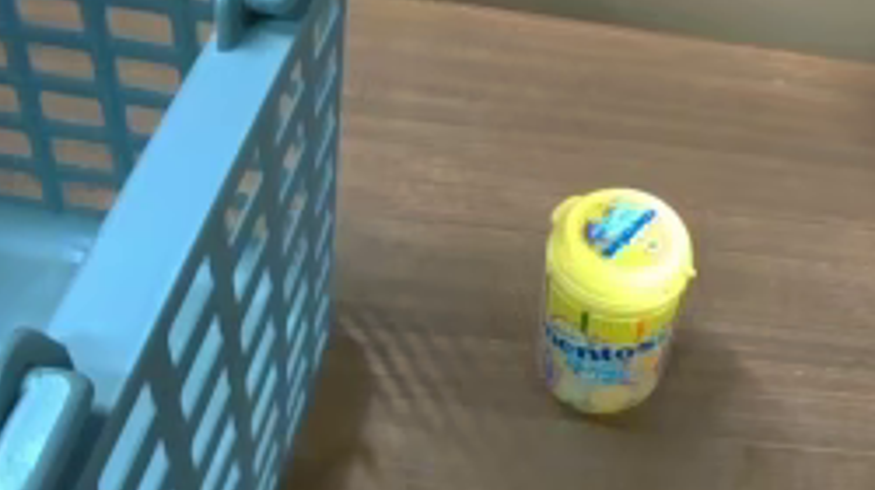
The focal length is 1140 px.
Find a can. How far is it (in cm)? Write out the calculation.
Pixel: (621, 253)
Endpoints: (543, 295), (679, 306)
Span in pixels = √((679 − 543)² + (306 − 295)²) = 136 px
Real span ≈ 5.3 cm
Distance = focal length × real span ÷ span in pixels = 1140 × 5.3 ÷ 136 = 44.4 cm
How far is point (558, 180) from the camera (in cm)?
59.0
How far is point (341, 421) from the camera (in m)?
0.48
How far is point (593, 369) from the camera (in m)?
0.47
